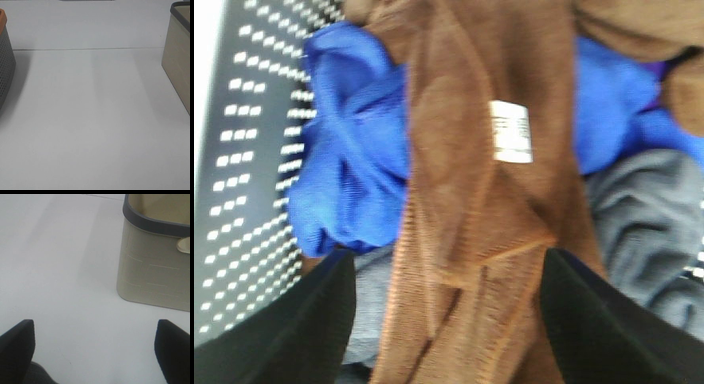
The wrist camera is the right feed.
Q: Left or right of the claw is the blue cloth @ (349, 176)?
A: left
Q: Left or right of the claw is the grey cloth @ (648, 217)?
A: right
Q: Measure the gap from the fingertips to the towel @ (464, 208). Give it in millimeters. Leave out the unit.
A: 36
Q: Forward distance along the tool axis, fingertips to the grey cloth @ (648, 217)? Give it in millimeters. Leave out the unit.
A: 99
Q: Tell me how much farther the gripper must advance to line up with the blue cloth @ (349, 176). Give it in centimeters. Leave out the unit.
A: 10.1
